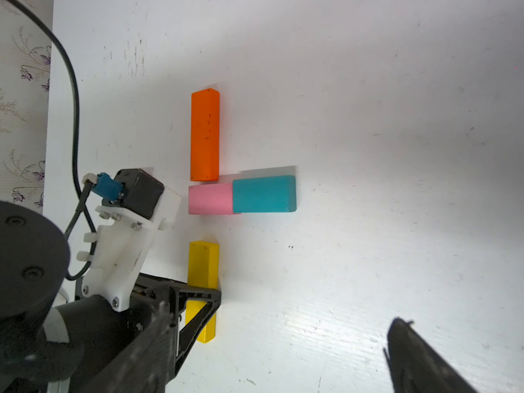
How wide is the short pink block @ (211, 198), so I know how far to open the claw? Report lengths in centimeters. A rough figure will do.
Answer:
3 centimeters
Based on this photo, what's the distance between the teal block @ (260, 194) and the short pink block @ (211, 198)? Report lengths in centimeters. A rough figure will do.
Answer:
6 centimeters
What distance is the yellow block @ (203, 251) from the camera at? Report lengths in centimeters. A rough figure will do.
Answer:
26 centimeters
